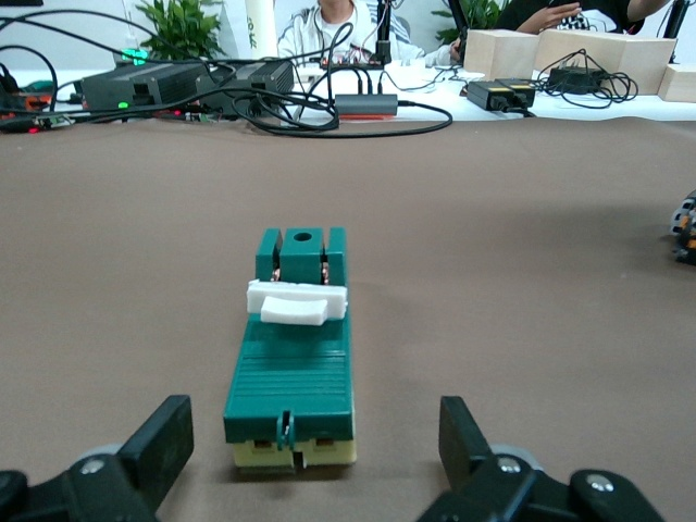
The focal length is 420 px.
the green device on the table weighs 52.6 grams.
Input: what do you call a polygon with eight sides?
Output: a polygon with eight sides is called an octagon.
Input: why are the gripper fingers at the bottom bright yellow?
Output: they aren't, they're black
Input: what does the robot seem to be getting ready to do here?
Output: work the switch-like device on the table
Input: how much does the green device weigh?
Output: it weighs 52.6 grams.
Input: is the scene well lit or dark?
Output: well lit, with soft, even light
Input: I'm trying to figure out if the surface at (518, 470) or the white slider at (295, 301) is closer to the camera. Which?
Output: Weighing the surface at (518, 470) against the white slider at (295, 301) for camera distance, the nearer is the surface at (518, 470).
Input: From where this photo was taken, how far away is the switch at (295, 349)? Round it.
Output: The switch at (295, 349) lies at roughly 16 centimeters from the camera.
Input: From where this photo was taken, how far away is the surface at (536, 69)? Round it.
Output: Relative to the camera, the surface at (536, 69) sits at a depth of 96 centimeters.
